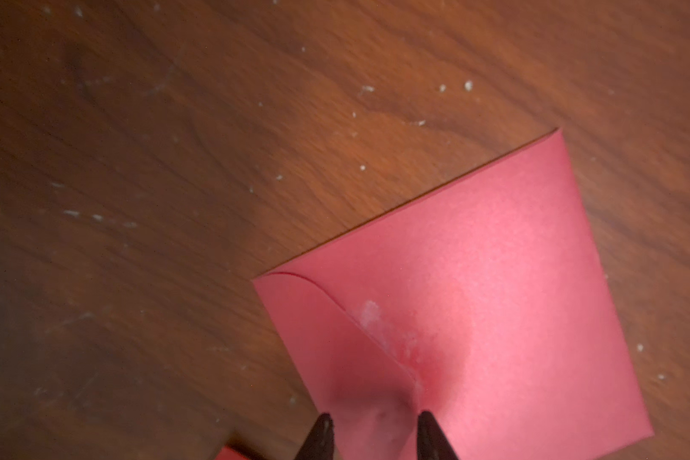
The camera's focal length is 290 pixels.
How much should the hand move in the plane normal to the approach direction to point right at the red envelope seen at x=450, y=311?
25 mm to the right and 29 mm up
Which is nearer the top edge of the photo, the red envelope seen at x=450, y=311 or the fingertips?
The red envelope seen at x=450, y=311
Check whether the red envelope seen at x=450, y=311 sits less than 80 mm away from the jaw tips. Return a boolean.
True
